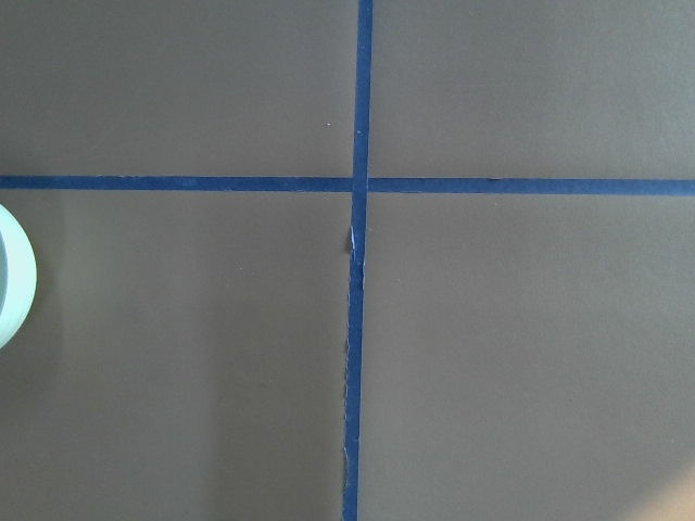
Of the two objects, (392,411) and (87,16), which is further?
(87,16)

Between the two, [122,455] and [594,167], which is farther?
[122,455]

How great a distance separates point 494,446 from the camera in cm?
32.8

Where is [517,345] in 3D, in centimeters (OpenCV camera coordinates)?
(11.0, 5.7, 32.8)

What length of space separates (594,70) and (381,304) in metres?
0.208

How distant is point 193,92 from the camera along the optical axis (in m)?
0.355

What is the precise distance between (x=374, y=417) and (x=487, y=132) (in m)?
0.204

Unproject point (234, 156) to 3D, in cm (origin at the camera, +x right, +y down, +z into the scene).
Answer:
(-8.0, -7.1, 35.0)

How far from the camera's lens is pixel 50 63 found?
14.42 inches

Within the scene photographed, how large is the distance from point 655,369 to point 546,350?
0.068 metres

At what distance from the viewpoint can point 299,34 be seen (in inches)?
13.71

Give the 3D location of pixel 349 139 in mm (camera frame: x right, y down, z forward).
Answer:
(0, -82, 343)

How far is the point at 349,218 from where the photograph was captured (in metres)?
0.342

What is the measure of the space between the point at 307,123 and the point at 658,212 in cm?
23.7

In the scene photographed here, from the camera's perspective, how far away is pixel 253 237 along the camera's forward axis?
0.348 metres

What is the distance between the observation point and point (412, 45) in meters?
0.341

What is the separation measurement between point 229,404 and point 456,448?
15.6cm

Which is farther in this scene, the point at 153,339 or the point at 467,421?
the point at 153,339

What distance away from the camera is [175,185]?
354 millimetres

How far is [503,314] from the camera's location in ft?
1.083

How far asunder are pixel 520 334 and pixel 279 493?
0.194 metres
